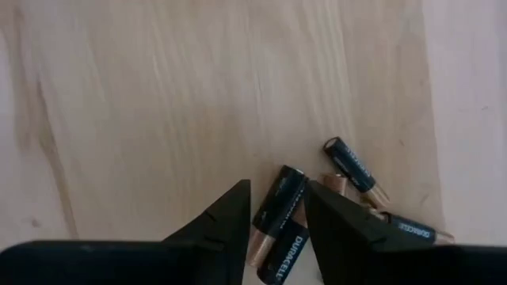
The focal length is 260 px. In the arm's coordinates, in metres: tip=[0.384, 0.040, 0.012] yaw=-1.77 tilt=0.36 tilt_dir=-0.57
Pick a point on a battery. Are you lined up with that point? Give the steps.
Battery: at (283, 196)
Going straight down, the gripper lands at: (275, 183)
Error right in the picture ~ 0.003 m
Error up in the picture ~ -0.005 m
Picture right, in the arm's axes = (cos(yaw), sin(yaw)) = (cos(-1.77), sin(-1.77)) = (-0.198, -0.980)
Picture up, in the arm's axes = (-sin(yaw), cos(yaw)) = (0.980, -0.198)
Move = error right * picture right + error up * picture up = 0.003 * (-0.198, -0.980) + (-0.005) * (0.980, -0.198) = (-0.005, -0.002) m
Goal = tip + move = (0.384, 0.040) + (-0.005, -0.002) = (0.379, 0.038) m
Distance to move = sqrt((-0.005)**2 + (-0.002)**2) = 0.005 m
Lined up (within 0.02 m)? 0.005 < 0.02, so yes
